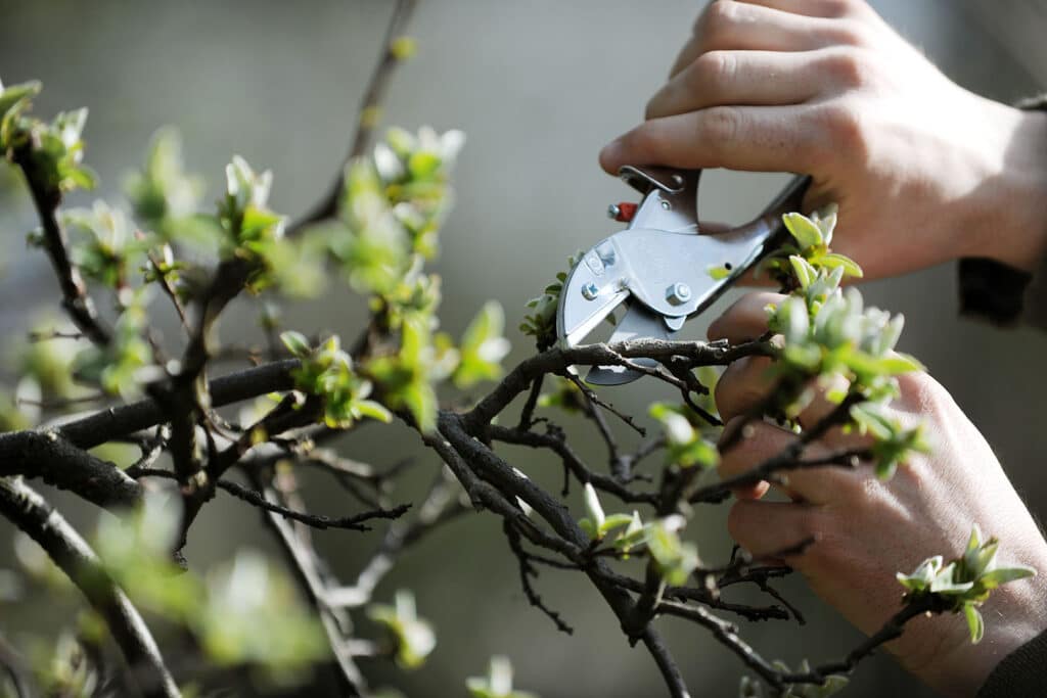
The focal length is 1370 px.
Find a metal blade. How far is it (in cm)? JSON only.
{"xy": [592, 292], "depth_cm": 50.3}
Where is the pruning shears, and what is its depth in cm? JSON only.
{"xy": [663, 264], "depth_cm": 54.3}
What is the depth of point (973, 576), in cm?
42.7
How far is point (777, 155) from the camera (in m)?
0.584
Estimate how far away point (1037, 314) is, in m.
0.731
